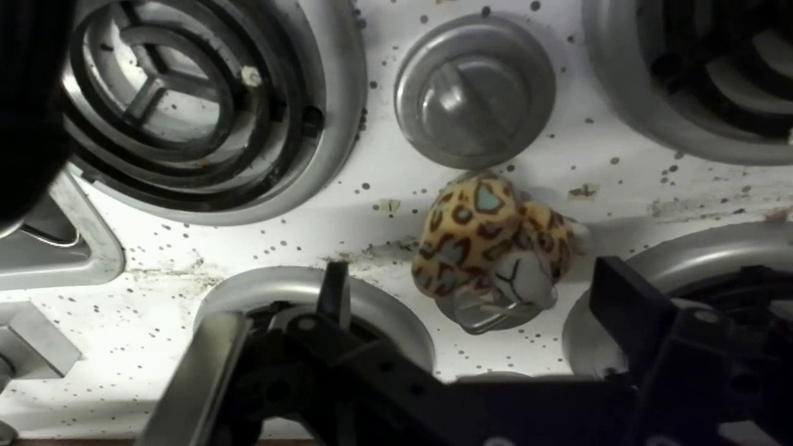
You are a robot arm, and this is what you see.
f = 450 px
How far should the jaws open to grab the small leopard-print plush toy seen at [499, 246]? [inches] 2.0
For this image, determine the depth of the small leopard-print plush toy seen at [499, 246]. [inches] 6.4
